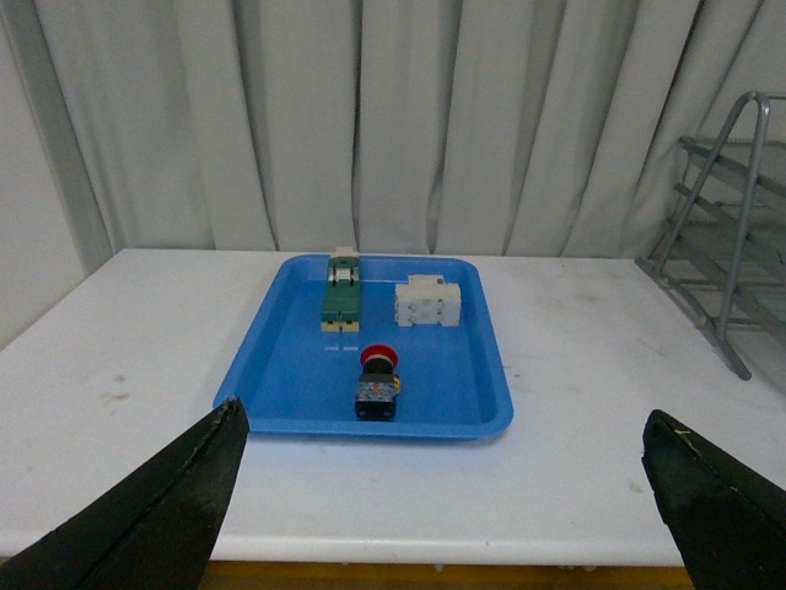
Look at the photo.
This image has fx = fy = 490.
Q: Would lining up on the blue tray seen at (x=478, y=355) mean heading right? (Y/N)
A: Y.
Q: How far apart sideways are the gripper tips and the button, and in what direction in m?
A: 0.023 left
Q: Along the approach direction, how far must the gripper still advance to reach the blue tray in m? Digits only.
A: 0.347
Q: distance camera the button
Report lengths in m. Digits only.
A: 0.456
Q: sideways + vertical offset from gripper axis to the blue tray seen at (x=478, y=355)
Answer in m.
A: 0.083 right, then 0.242 down
